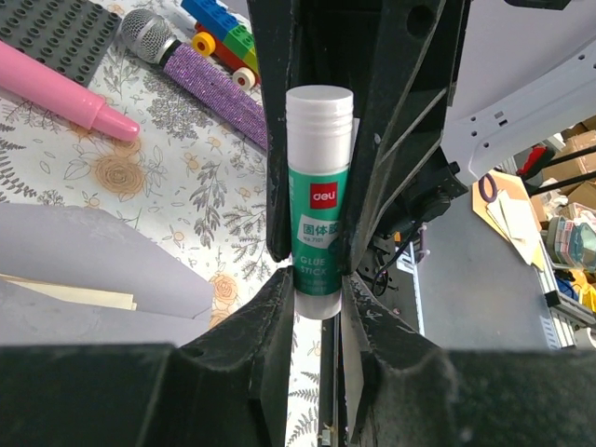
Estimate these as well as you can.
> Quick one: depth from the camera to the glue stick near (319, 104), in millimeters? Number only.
108
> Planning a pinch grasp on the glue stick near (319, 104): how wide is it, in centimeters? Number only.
1.6
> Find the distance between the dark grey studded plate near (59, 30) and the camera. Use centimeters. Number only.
38.7
